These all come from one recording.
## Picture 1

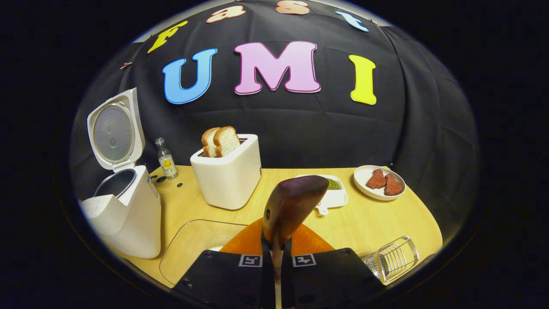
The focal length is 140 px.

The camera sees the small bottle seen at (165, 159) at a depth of 0.423 m.
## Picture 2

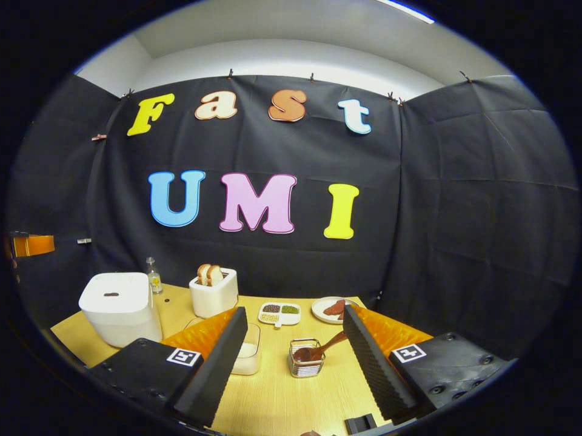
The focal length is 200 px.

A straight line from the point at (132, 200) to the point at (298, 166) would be 0.933 m long.
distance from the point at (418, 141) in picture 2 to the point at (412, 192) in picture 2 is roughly 0.383 m
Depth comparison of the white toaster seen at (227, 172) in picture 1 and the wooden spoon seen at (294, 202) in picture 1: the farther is the white toaster.
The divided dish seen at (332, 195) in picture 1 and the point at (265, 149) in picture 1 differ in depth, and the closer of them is the divided dish seen at (332, 195) in picture 1.
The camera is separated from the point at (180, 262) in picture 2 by 0.861 m.
